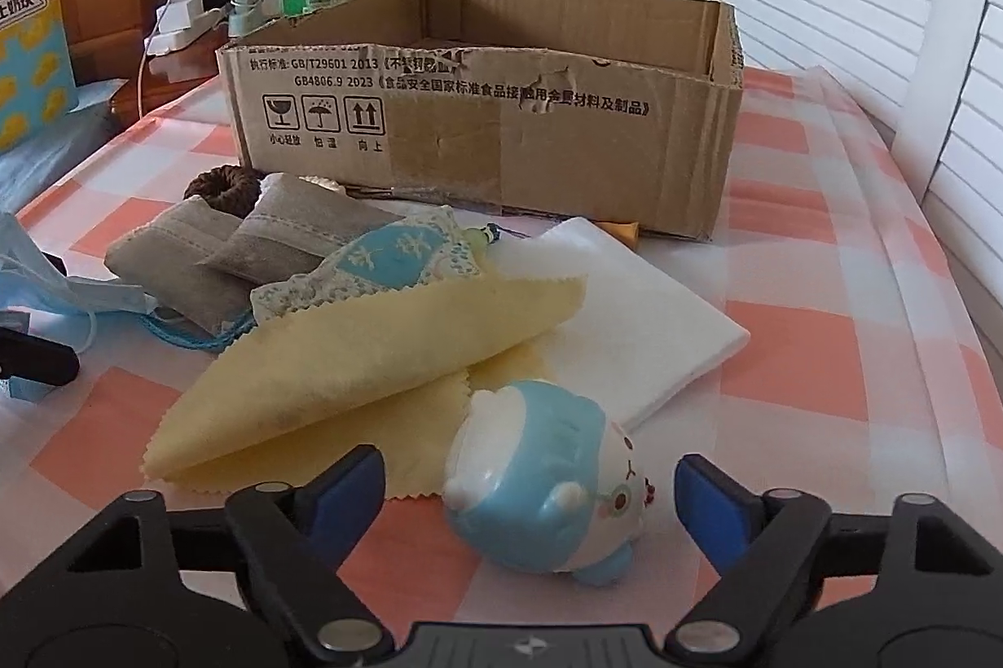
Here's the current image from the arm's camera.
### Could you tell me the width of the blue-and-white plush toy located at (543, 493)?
50 mm.

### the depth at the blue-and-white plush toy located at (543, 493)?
126 mm.

